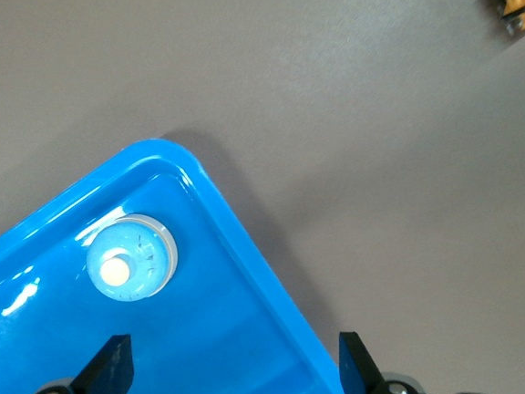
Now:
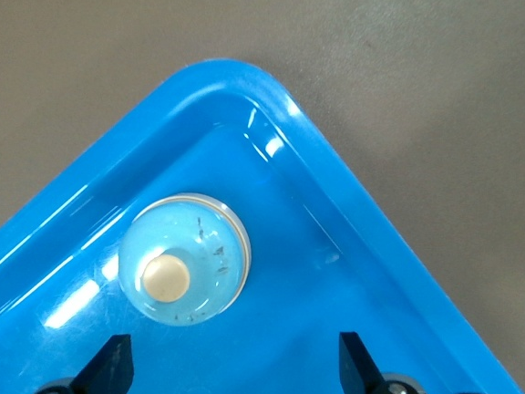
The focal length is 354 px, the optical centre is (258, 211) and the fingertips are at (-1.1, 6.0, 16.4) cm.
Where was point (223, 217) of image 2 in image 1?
[158, 235]
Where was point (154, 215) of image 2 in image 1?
[113, 230]
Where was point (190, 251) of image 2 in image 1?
[132, 256]
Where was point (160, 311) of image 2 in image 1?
[111, 291]
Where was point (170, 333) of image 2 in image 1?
[120, 306]
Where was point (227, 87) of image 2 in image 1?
[162, 157]
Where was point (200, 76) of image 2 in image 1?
[144, 149]
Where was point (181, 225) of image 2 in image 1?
[128, 239]
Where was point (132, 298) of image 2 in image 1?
[94, 281]
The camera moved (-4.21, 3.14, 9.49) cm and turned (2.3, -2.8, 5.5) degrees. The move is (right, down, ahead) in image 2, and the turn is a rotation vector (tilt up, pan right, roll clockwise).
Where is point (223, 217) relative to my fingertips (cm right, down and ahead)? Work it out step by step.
In image 1: (158, 235)
Lens distortion: small
Corrected for the turn = (158, 235) rotated by (-2.3, 2.8, -5.5) degrees = (179, 258)
Parallax in x = 179 − 223 = -44 px
Pixels from centre = 179 − 258 = -79 px
Depth = (focal length × move right − pixels from centre × move ahead) / parallax = (354 × (-4.21) − (-79) × 9.49) / (-44) = (-1490.34 − (-749.71)) / (-44) = -740.63 / (-44) = 16.8 cm
Right of the camera = (x − centre x) × depth / focal length = (223 − 258) × 16.8 / 354 = -1.7 cm
Down from the camera = (y − centre y) × depth / focal length = (217 − 211) × 16.8 / 354 = 0.3 cm
Offset = (right, down, depth) − fingertips = (-1.7, 0.3, 16.8) − (-1.1, 6.0, 16.4) = (-0.6, -5.7, 0.4) cm
Would closing now pinch that exact spot? no
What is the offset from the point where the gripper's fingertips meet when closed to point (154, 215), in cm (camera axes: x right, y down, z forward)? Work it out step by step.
In image 1: (113, 230)
Lens distortion: small
Corrected for the turn = (113, 230) rotated by (-2.3, 2.8, -5.5) degrees = (135, 257)
Parallax in y = 257 − 215 = 42 px
Pixels from centre = 257 − 211 = 46 px
Depth = (focal length × move down − pixels from centre × move ahead) / parallax = (354 × 3.14 − 46 × 9.49) / 42 = (1111.56 − 436.54) / 42 = 675.02 / 42 = 16.1 cm
Right of the camera = (x − centre x) × depth / focal length = (154 − 258) × 16.1 / 354 = -4.7 cm
Down from the camera = (y − centre y) × depth / focal length = (215 − 211) × 16.1 / 354 = 0.2 cm
Offset = (right, down, depth) − fingertips = (-4.7, 0.2, 16.1) − (-1.1, 6.0, 16.4) = (-3.6, -5.8, -0.3) cm
Would closing now pinch that exact spot? no
